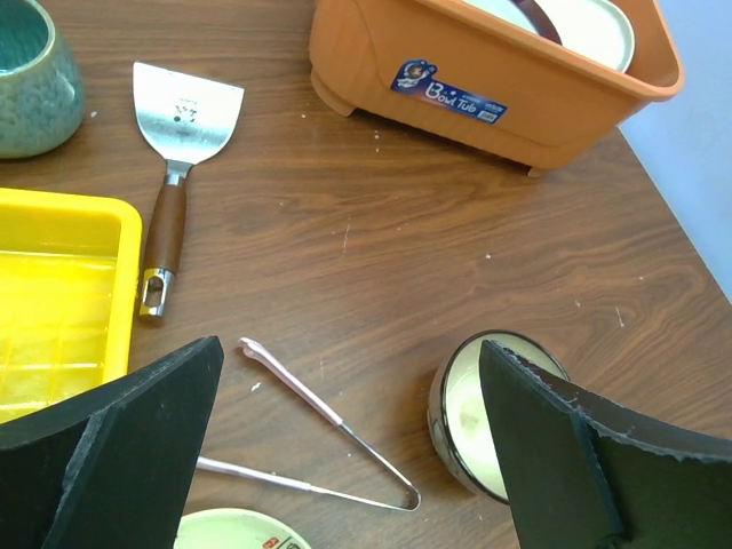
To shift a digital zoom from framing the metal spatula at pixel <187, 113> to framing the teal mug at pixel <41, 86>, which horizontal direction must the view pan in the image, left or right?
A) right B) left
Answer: B
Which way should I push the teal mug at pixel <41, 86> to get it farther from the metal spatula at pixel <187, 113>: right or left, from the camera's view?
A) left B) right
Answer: A
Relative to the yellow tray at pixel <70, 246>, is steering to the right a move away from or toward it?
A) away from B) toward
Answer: A
